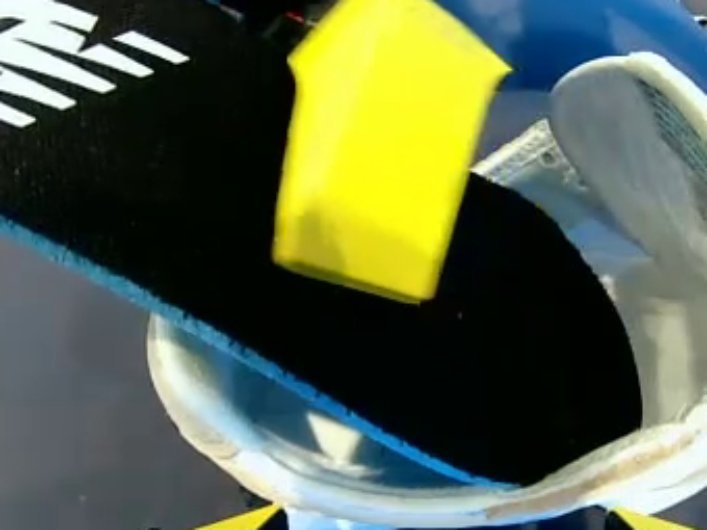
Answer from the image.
> Which is at less depth: the spot at (242, 501) or the spot at (279, 468)?
the spot at (279, 468)
> Please compare the spot at (579, 63) and the spot at (177, 516) and say which is nearer to the camera.
the spot at (177, 516)
> The spot at (219, 468) is how far from the camera? Round it.
19 cm
